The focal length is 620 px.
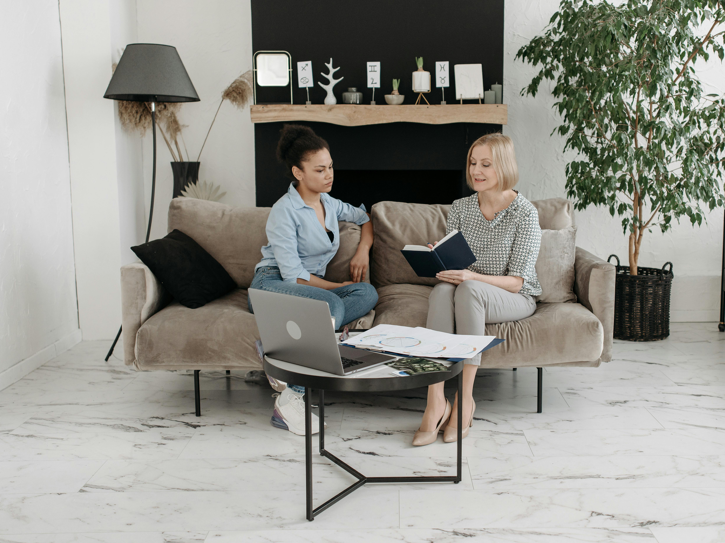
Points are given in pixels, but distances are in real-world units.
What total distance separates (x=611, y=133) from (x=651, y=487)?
2388 mm

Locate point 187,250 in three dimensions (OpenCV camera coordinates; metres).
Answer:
(-0.73, -0.09, 2.62)

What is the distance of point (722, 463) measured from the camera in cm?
190

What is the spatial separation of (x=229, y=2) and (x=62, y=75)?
115cm

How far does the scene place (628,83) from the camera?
307cm

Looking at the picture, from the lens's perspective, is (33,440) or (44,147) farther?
(44,147)

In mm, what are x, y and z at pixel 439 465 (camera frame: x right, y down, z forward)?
(238, 602, 1915)

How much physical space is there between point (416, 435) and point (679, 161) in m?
2.79

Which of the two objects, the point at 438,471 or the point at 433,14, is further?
the point at 433,14

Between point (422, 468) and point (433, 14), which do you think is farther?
point (433, 14)

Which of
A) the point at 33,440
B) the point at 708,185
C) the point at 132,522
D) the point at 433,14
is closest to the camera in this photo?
the point at 132,522

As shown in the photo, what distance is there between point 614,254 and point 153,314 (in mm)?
2883

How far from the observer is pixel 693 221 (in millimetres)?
3196

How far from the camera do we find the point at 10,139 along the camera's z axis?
111 inches

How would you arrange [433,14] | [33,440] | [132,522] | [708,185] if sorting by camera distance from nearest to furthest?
[132,522] → [33,440] → [708,185] → [433,14]

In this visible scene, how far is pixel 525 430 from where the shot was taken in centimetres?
220

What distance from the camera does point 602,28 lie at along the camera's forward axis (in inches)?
116

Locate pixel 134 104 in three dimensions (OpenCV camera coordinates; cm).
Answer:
(-132, -96, 362)

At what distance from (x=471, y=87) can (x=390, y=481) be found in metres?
2.57

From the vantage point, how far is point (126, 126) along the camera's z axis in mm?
3628

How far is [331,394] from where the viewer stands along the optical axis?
261 cm

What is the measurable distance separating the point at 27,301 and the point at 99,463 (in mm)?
1342

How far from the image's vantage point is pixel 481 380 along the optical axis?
110 inches
